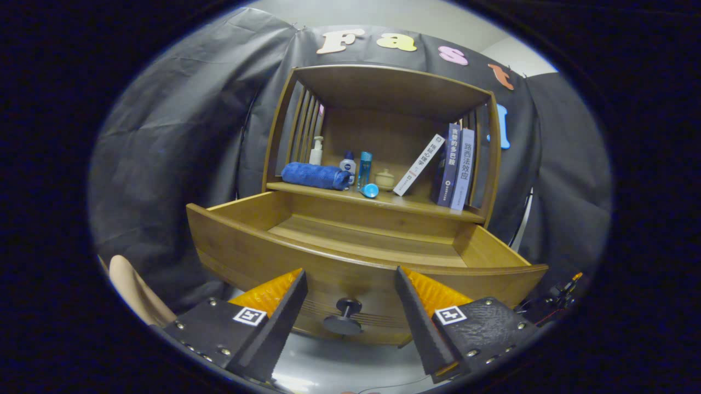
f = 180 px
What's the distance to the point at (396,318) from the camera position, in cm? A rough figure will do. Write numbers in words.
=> fifteen centimetres
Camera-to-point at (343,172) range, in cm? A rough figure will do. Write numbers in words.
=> forty-six centimetres
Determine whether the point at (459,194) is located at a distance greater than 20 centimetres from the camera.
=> yes
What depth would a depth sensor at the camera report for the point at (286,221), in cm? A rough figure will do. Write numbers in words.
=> forty-seven centimetres
